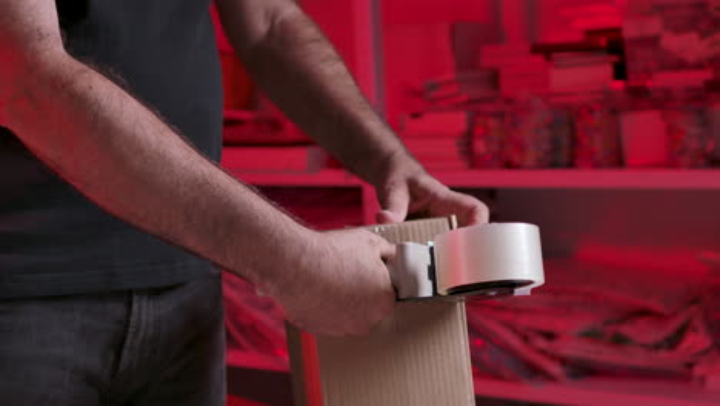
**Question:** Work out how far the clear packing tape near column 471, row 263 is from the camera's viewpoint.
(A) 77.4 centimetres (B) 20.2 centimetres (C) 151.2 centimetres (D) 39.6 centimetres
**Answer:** C

